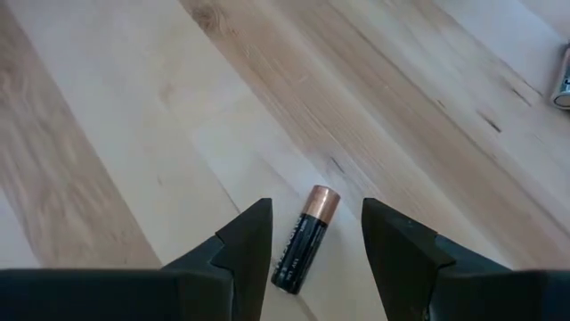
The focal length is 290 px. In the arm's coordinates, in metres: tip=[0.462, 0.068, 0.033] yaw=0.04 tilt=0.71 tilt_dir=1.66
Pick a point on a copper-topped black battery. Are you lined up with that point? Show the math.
Copper-topped black battery: pixel (303, 240)
Where the gripper would land if lowered vertically: (314, 220)
Offset right in the picture: about -0.005 m
Offset up in the picture: about -0.009 m
Picture right, in the arm's axes = (cos(yaw), sin(yaw)) = (cos(0.04), sin(0.04)) = (0.999, 0.040)
Picture up, in the arm's axes = (-sin(yaw), cos(yaw)) = (-0.040, 0.999)
Move = offset right * picture right + offset up * picture up = -0.005 * (0.999, 0.040) + (-0.009) * (-0.040, 0.999) = (-0.005, -0.009) m
Target = tip + move = (0.462, 0.068) + (-0.005, -0.009) = (0.457, 0.059) m
Distance to move = sqrt((-0.005)^2 + (-0.009)^2) = 0.010 m
Lined up (within 0.02 m)? 0.010 < 0.02, so yes
